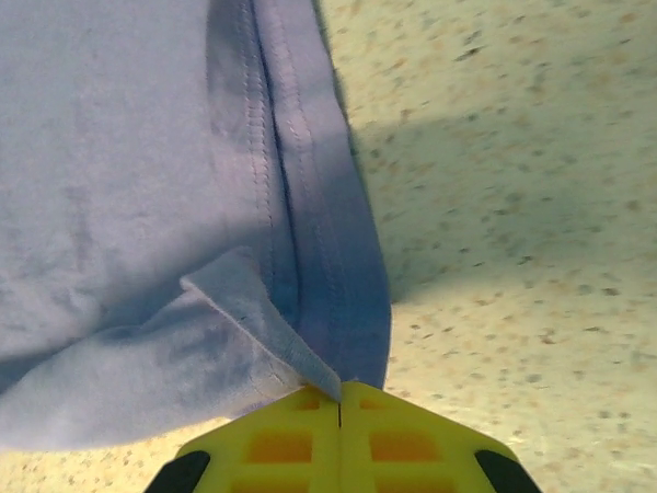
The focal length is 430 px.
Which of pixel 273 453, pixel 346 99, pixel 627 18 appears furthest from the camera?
pixel 346 99

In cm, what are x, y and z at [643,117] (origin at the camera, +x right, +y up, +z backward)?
(8.6, 3.5, -11.4)

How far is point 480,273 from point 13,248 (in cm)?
23.0

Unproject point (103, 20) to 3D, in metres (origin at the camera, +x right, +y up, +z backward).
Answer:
(-0.098, 0.099, -0.187)

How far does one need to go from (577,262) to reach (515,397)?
0.149 ft

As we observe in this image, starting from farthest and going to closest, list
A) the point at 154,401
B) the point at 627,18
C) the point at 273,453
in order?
the point at 154,401, the point at 627,18, the point at 273,453

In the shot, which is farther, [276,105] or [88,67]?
[88,67]

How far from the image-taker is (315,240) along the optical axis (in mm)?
151

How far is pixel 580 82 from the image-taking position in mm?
120

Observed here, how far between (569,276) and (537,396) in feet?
0.124

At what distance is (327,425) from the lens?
0.234 ft

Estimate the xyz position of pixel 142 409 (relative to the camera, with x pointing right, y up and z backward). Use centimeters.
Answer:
(-7.7, -6.8, -17.9)

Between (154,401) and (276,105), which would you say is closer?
(276,105)

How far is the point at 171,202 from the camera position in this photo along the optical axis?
0.589 feet

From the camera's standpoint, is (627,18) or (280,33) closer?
(627,18)

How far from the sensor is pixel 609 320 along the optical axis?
0.394 ft

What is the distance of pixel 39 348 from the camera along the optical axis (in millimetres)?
220

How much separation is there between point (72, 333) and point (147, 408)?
0.064 m

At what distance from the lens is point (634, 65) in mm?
114

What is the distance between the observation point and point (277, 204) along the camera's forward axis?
6.06 inches

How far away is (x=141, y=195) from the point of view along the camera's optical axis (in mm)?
186

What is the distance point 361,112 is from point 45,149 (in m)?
0.162

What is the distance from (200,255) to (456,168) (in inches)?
4.10
